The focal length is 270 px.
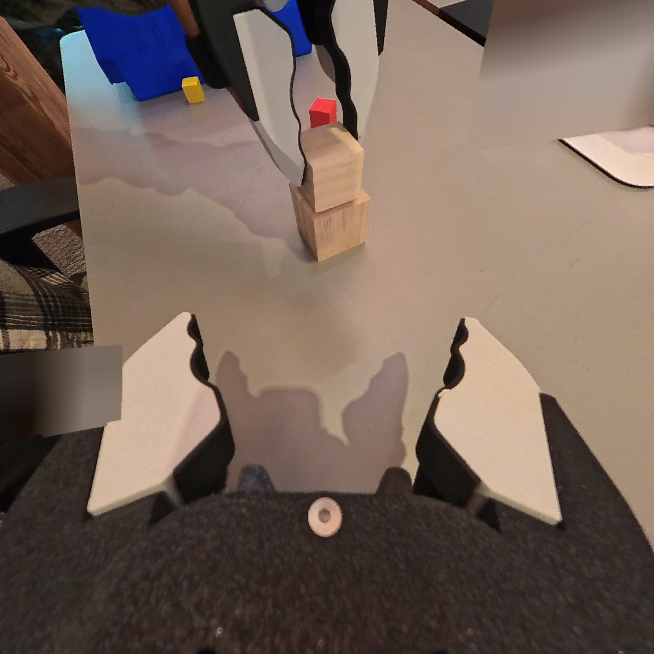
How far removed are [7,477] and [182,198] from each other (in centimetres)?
30.3

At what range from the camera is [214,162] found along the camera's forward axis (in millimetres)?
325

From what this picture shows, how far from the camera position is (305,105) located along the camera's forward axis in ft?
1.194

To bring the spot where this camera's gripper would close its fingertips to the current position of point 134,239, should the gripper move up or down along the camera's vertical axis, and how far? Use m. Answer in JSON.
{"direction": "up", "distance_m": 0.081}

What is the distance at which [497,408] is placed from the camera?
7.6 cm

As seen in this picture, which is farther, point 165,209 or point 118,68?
point 118,68

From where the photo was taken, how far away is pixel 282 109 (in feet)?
0.516

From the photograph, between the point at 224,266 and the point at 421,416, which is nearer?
the point at 421,416

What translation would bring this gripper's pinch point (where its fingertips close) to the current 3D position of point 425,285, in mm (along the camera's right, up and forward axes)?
(87, 28, 99)

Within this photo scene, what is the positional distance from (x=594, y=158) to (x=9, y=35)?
101.1 cm

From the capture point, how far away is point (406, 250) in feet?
0.852

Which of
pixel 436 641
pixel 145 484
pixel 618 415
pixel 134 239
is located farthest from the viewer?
pixel 134 239

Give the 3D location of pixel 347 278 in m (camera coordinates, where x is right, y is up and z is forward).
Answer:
(0.019, 0.044, 0.250)

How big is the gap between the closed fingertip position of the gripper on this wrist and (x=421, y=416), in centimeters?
11.5

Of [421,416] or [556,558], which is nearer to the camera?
[556,558]

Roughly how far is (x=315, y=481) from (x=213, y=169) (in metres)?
0.343

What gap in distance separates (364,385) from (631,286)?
0.243 meters

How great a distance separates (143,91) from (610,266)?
58.3 centimetres

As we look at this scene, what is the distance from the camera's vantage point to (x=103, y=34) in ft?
1.032

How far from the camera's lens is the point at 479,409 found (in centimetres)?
7.5

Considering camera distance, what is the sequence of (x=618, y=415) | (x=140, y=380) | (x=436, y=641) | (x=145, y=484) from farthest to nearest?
(x=618, y=415)
(x=140, y=380)
(x=145, y=484)
(x=436, y=641)

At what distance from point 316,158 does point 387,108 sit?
25.3cm

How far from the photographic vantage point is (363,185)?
29.8 cm

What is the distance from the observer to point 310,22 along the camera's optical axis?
0.537ft

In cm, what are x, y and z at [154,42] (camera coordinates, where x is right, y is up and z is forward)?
(-21.3, 35.1, 33.8)

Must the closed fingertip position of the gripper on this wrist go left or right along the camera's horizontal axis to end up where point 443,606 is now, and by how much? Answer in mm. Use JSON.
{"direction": "right", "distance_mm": 17}

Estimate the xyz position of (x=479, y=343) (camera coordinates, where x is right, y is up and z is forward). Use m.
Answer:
(0.056, -0.006, 0.101)
